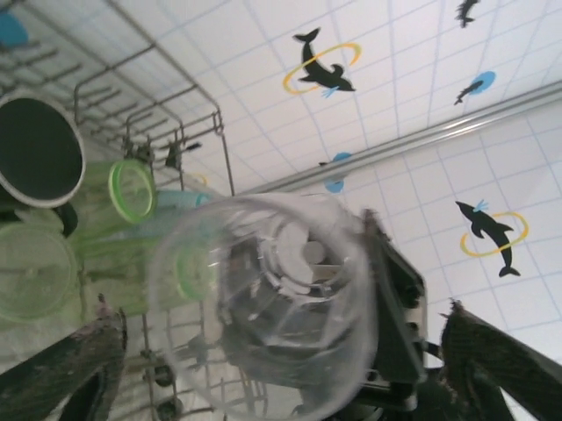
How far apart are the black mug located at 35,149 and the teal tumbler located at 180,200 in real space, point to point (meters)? 0.191 meters
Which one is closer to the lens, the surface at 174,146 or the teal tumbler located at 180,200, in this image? the teal tumbler located at 180,200
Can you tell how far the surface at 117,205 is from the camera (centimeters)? 31.5 centimeters
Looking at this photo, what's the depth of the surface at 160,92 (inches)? 19.8 inches
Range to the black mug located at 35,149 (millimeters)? 239 millimeters
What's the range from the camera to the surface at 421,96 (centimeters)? 66.6 centimeters
